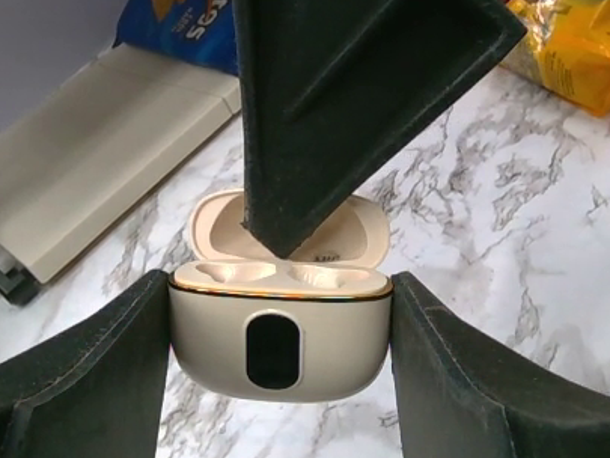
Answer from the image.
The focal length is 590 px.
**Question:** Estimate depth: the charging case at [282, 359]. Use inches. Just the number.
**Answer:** 5.2

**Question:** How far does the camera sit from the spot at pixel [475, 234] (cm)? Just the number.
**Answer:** 40.0

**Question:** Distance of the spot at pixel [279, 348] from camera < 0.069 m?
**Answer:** no

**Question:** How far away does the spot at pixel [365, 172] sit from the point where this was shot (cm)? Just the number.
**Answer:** 14.1

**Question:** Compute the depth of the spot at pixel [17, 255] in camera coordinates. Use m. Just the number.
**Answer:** 0.483

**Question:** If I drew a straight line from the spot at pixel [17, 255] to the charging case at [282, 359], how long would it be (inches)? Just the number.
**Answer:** 16.5

